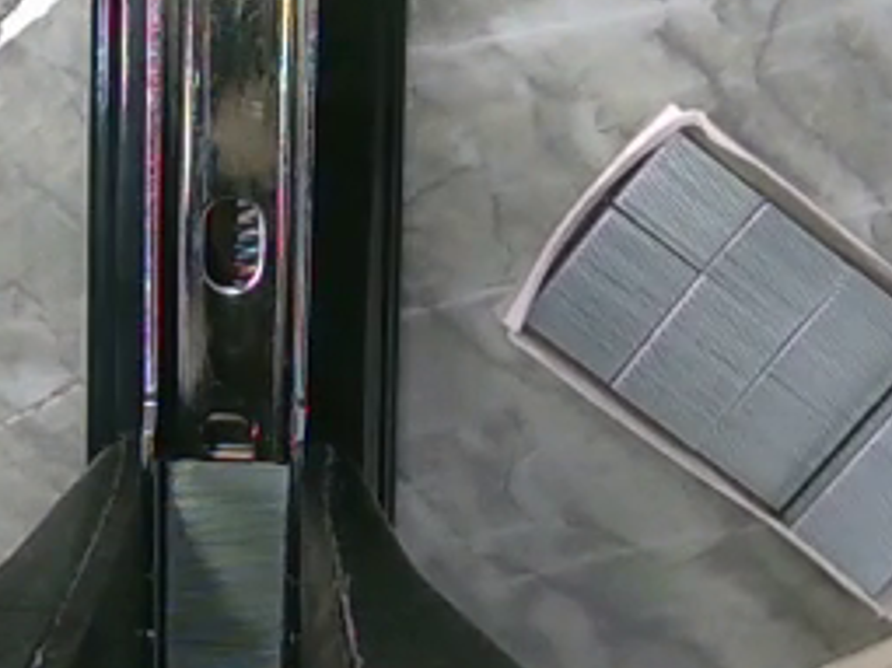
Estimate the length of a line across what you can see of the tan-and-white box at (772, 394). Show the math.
Real span ≈ 3.3 cm
Endpoints: (706, 480), (880, 257)
Apparent span = sqrt((880 - 706)^2 + (480 - 257)^2) = 283 px
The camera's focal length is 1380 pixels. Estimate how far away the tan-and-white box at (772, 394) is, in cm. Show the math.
Depth = focal length * real span / apparent span = 1380 * 3.3 / 283 = 16.1 cm
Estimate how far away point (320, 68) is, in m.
0.131
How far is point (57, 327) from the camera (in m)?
0.165
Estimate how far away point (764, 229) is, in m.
0.151
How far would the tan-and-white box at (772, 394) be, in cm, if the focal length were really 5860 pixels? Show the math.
Depth = focal length * real span / apparent span = 5860 * 3.3 / 283 = 68.3 cm
